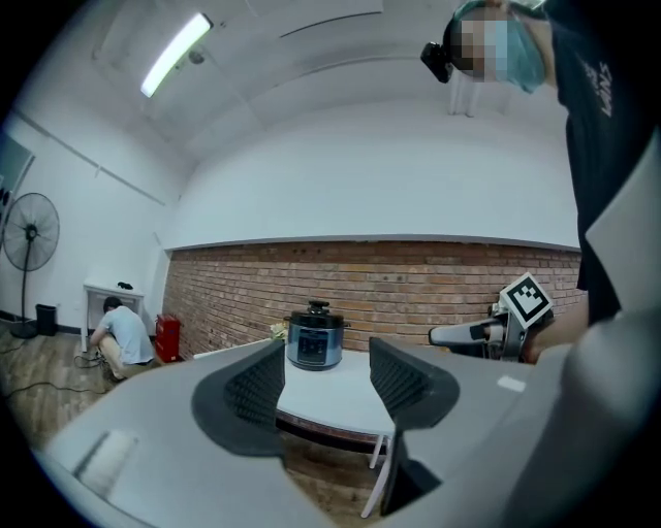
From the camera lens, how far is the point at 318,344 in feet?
1.814

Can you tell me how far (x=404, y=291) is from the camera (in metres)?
0.859

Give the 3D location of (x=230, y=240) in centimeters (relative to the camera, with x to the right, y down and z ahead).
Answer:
(-83.7, -20.0, 118.5)

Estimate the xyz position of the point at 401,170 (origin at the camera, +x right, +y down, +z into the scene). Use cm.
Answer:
(47.8, -62.9, 89.8)

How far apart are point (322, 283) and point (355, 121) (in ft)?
4.957

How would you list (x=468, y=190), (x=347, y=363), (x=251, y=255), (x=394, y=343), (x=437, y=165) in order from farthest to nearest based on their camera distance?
(x=251, y=255) → (x=437, y=165) → (x=468, y=190) → (x=347, y=363) → (x=394, y=343)

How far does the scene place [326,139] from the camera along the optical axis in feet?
3.842

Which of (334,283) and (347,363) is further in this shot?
(334,283)

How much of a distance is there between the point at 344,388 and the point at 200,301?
65.24 inches

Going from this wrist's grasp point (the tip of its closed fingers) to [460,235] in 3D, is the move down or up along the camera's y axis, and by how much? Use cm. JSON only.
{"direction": "up", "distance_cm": 21.4}

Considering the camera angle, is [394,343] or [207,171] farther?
[207,171]

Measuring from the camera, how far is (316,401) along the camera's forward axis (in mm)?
355

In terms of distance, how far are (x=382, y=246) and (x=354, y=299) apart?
0.378 metres

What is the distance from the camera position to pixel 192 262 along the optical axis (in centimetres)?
154.9

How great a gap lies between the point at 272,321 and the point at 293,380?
2.132 ft

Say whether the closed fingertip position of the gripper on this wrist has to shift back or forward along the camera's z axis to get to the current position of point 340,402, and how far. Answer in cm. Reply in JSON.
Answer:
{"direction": "forward", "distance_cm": 24.7}

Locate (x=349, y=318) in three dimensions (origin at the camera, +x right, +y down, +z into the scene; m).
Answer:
(0.120, 0.327, 0.909)

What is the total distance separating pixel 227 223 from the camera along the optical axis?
125.7 centimetres

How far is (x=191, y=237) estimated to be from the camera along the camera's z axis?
1.433m

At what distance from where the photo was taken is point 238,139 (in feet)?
5.777

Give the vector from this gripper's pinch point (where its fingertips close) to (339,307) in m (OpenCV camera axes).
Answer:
(0.051, 0.217, 0.833)

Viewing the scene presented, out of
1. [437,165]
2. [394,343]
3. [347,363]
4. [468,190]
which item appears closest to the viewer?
[394,343]

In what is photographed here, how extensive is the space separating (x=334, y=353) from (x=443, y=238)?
84.7 centimetres

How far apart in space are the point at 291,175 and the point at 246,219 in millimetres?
522

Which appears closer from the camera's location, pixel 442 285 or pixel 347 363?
pixel 347 363

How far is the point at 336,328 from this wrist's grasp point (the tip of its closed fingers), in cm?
53.8

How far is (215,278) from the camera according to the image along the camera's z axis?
1337mm
